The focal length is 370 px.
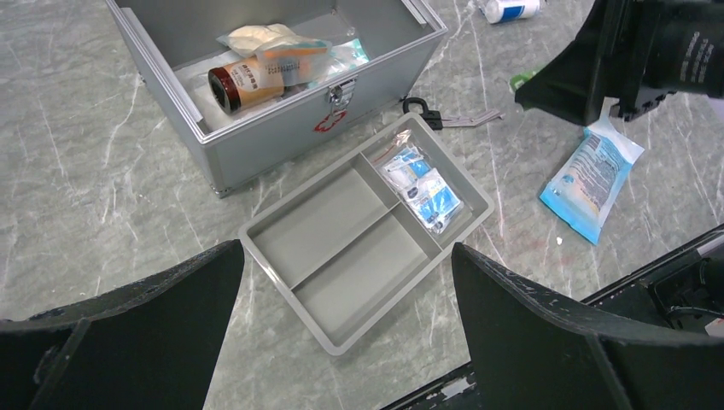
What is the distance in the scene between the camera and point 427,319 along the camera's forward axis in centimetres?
38.0

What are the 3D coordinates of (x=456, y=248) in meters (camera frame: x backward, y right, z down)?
(-0.147, 0.038, 0.016)

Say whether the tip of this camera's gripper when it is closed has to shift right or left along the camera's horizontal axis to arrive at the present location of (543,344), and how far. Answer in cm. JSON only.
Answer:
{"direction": "right", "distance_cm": 4.4}

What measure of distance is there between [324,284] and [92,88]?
1.008 ft

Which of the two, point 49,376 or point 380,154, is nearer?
point 49,376

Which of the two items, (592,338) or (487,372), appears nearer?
(592,338)

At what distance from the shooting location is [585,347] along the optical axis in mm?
61

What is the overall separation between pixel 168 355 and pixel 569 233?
0.479m

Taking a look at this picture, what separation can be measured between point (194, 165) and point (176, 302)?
30.6cm

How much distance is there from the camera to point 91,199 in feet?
1.106

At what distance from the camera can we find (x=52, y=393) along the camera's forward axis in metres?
0.060

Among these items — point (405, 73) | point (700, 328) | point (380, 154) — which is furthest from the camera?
point (700, 328)

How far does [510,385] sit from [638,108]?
0.264 metres

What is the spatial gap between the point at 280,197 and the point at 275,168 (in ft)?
0.107

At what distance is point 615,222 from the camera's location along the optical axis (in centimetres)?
48.4

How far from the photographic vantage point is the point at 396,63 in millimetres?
347

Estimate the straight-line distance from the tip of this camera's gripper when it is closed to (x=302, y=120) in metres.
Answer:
0.206

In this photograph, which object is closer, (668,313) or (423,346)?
(423,346)

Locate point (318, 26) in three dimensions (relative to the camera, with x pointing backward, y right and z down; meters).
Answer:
(-0.460, -0.054, -0.227)

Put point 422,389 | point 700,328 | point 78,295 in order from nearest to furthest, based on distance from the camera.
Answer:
1. point 78,295
2. point 422,389
3. point 700,328

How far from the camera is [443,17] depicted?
0.522m

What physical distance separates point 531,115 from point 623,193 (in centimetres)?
16.6

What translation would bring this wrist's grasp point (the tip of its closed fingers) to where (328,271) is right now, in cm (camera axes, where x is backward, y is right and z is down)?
(-22.1, -2.7, 4.6)

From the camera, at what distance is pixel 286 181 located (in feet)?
1.280

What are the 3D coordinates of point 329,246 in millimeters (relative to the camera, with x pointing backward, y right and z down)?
(-377, -32, 40)

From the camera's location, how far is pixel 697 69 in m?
0.232

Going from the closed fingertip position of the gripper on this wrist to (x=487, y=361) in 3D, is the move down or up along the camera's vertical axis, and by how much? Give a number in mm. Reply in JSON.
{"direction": "down", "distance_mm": 28}
